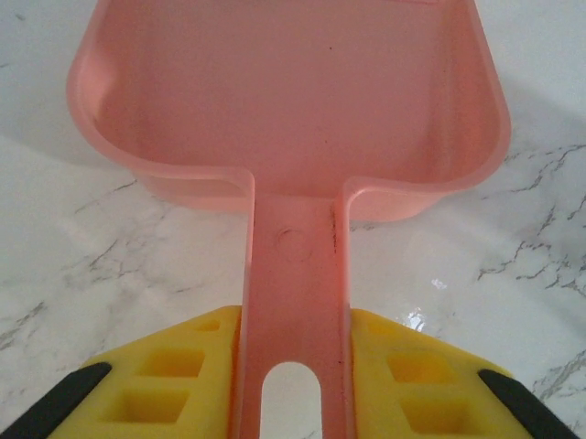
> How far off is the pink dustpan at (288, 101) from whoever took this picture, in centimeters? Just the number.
14.7
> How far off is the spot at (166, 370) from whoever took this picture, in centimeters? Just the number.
7.6
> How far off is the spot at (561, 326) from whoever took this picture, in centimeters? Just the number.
14.4
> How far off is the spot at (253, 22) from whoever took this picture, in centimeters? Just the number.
15.5
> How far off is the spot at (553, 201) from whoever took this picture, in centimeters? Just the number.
15.5
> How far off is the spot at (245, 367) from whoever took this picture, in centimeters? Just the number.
7.9
